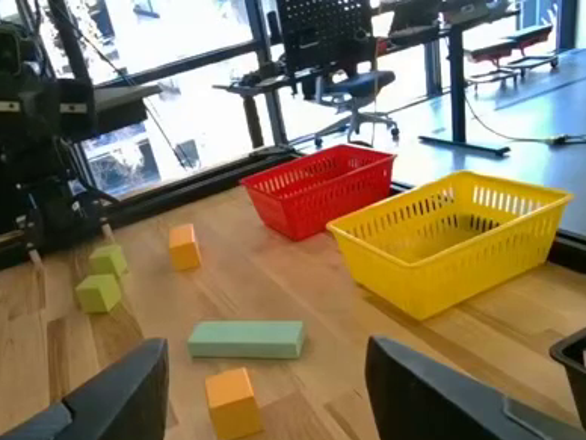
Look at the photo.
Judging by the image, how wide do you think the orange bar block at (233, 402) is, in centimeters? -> ~2.7 cm
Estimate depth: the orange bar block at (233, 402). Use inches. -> ~11.5 in
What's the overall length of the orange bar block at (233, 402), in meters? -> ~0.042 m
